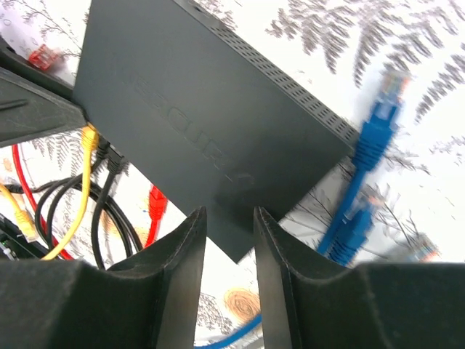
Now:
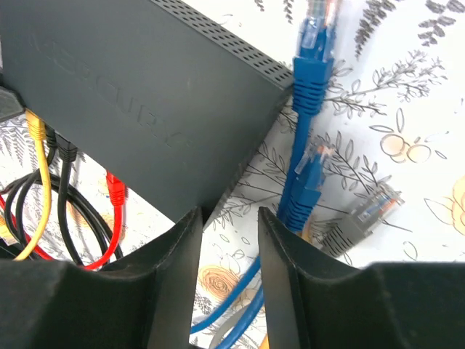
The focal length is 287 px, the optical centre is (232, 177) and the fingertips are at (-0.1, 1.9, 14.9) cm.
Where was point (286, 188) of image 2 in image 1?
[331, 229]
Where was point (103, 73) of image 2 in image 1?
[176, 105]
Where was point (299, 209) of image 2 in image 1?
[345, 251]
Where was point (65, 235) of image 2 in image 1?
[95, 243]
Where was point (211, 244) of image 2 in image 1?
[244, 269]
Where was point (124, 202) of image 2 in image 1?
[161, 217]
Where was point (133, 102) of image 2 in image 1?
[201, 135]
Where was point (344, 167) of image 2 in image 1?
[388, 217]
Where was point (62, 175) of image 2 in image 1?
[104, 185]
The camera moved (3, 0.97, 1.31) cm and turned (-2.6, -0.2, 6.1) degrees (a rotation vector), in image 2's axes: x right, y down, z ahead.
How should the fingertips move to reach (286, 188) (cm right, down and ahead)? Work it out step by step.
Same point in image 1: (331, 229)
Lens distortion: small
Corrected for the turn = (331, 229) rotated by (2.6, 0.2, -6.1) degrees = (336, 205)
Disparity in x = 336 - 286 = 50 px
Pixels from centre = 336 - 232 = 104 px
Depth = (focal length * move right - pixels from centre * move ahead) / disparity = (287 * 3 - 104 * 1.31) / 50 = (861 - 136.24) / 50 = 724.76 / 50 = 14.5 cm
Right of the camera = (x - centre x) * depth / focal length = (286 - 232) * 14.5 / 287 = 2.7 cm
Down from the camera = (y - centre y) * depth / focal length = (188 - 177) * 14.5 / 287 = 0.6 cm
Offset = (right, down, depth) - fingertips = (2.7, 0.6, 14.5) - (-0.1, 1.9, 14.9) = (2.8, -1.3, -0.4) cm
Between the fingers? maybe
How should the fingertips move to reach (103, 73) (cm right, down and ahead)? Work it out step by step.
Same point in image 1: (176, 105)
Lens distortion: small
Corrected for the turn = (176, 105) rotated by (2.6, 0.2, -6.1) degrees = (168, 97)
Disparity in x = 168 - 103 = 65 px
Pixels from centre = 168 - 232 = -64 px
Depth = (focal length * move right - pixels from centre * move ahead) / disparity = (287 * 3 - (-64) * 1.31) / 65 = (861 - (-83.84)) / 65 = 944.84 / 65 = 14.5 cm
Right of the camera = (x - centre x) * depth / focal length = (103 - 232) * 14.5 / 287 = -6.5 cm
Down from the camera = (y - centre y) * depth / focal length = (73 - 177) * 14.5 / 287 = -5.3 cm
Offset = (right, down, depth) - fingertips = (-6.5, -5.3, 14.5) - (-0.1, 1.9, 14.9) = (-6.4, -7.2, -0.4) cm
Between the fingers? no
